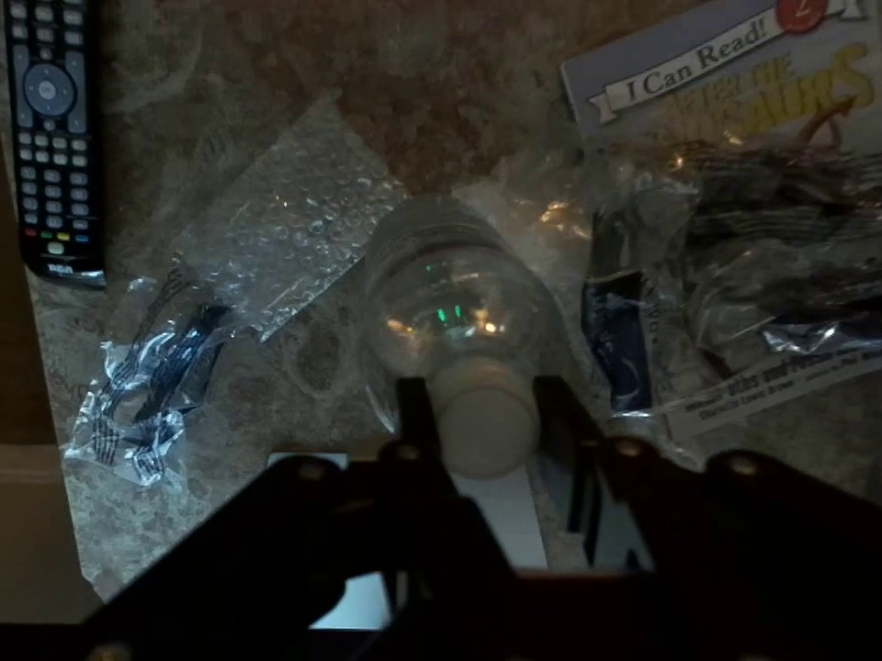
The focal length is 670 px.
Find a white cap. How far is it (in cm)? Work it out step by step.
Pixel: (482, 396)
Opposite edges: (473, 358), (499, 476)
Apparent span = sqrt((499 - 473)^2 + (476 - 358)^2) = 121 px
Actual span ≈ 3.0 cm
Depth = focal length * actual span / apparent span = 670 * 3.0 / 121 = 16.6 cm
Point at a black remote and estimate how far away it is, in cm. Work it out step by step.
Pixel: (62, 251)
Opposite edges: (14, 144), (98, 142)
Apparent span = sqrt((98 - 14)^2 + (144 - 142)^2) = 84 px
Actual span ≈ 4.6 cm
Depth = focal length * actual span / apparent span = 670 * 4.6 / 84 = 36.7 cm
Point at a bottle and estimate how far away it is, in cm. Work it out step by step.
Pixel: (457, 306)
Opposite edges: (362, 330), (549, 344)
Apparent span = sqrt((549 - 362)^2 + (344 - 330)^2) = 188 px
Actual span ≈ 6.1 cm
Depth = focal length * actual span / apparent span = 670 * 6.1 / 188 = 21.7 cm
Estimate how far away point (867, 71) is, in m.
0.351
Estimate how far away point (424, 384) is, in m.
0.161
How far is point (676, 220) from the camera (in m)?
0.322
